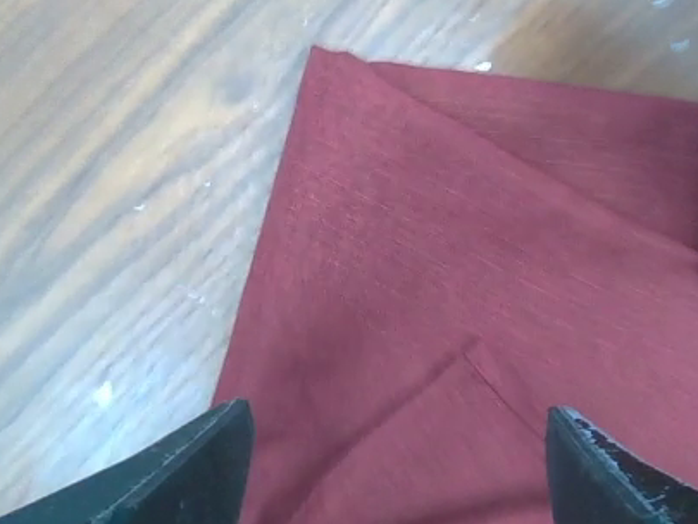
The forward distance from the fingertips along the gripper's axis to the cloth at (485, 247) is 11.6 centimeters.
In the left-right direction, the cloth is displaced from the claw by 2.9 centimeters right.
